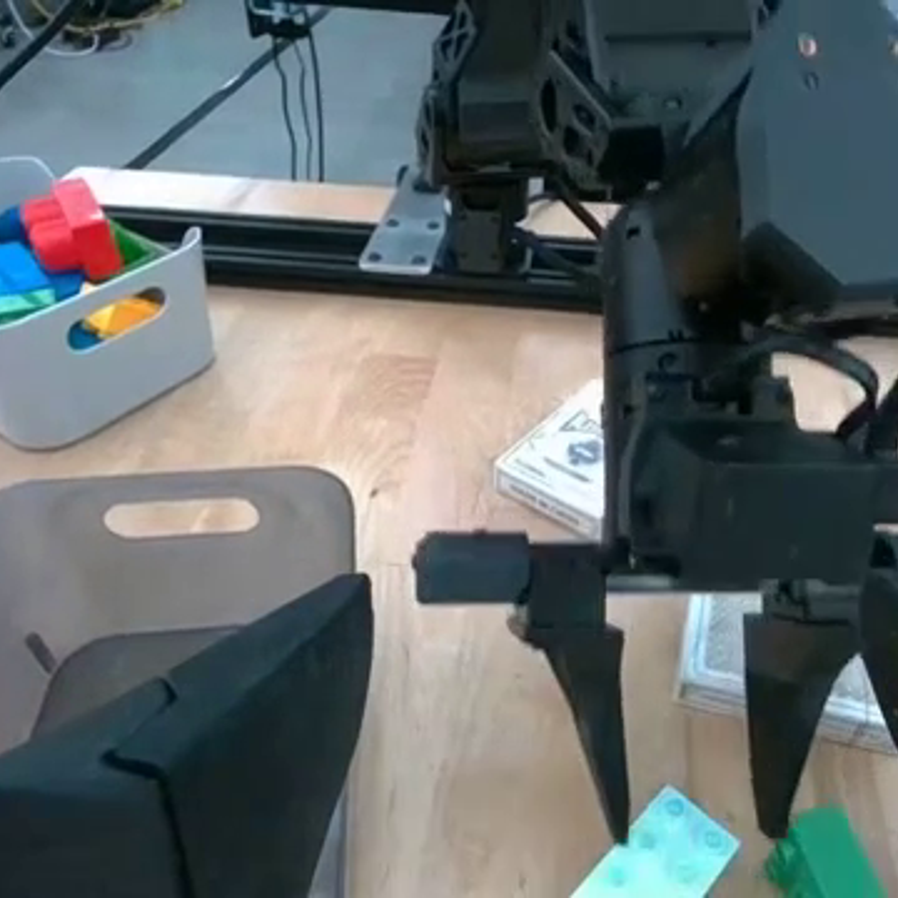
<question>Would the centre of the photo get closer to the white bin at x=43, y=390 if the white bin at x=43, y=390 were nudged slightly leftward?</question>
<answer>no</answer>
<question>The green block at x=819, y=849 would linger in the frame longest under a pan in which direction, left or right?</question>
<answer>right</answer>
